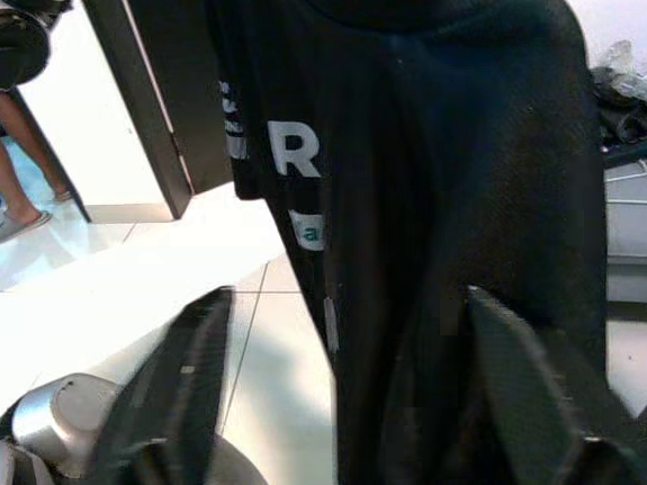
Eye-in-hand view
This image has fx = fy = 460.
What distance separates the spot at pixel (152,431) from the camera?
Answer: 70 mm
So how far away from us is the spot at pixel (519,374) in this picture?
Answer: 85 mm
What depth would a depth sensor at the camera report for the spot at pixel (152,477)?
Answer: 70 mm
So how far away from us is the spot at pixel (537,395) in this picture?
Answer: 79 mm
For the log: distance between the spot at pixel (152,431) and the spot at pixel (537,395)?
Answer: 65 mm
